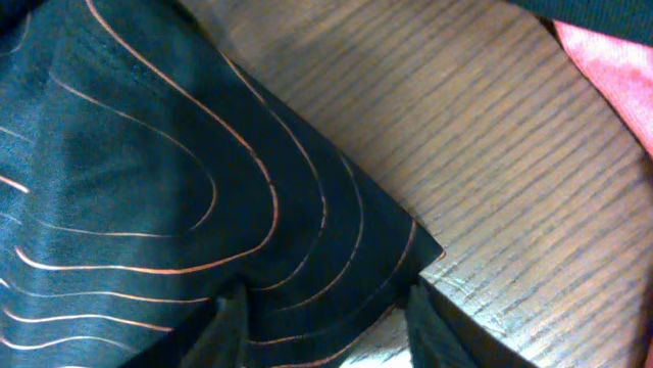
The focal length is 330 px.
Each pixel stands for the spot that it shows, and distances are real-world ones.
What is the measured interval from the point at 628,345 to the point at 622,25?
8.9 centimetres

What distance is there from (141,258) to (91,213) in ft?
0.063

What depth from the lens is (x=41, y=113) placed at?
0.093 m

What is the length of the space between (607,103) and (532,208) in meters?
0.036

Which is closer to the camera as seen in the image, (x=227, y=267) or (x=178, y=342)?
(x=178, y=342)

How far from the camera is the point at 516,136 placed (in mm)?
94

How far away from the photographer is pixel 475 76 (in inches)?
3.68

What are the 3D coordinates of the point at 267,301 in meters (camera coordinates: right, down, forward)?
(-0.016, 0.034, 0.096)

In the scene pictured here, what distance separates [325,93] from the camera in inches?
3.72

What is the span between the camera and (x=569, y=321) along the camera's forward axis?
0.097m

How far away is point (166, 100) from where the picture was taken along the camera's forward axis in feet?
0.301

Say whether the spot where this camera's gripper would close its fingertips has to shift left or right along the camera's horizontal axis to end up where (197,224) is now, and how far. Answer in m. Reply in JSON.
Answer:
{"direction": "left", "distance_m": 0.036}

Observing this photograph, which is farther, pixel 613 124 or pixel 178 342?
pixel 613 124

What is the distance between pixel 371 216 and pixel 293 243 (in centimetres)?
2.4

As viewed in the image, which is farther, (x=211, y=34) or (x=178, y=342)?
(x=211, y=34)

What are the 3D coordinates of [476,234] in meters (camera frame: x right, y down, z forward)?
(0.045, 0.015, 0.096)

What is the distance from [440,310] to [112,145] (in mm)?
95

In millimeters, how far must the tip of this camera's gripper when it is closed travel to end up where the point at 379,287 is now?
17

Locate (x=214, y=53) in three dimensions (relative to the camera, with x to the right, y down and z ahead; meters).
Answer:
(-0.030, -0.036, 0.091)

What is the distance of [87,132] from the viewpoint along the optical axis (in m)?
0.093

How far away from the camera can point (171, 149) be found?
93 millimetres

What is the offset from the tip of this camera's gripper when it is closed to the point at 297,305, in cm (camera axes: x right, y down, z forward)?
(-0.7, 0.0, 0.1)

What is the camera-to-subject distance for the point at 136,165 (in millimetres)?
93
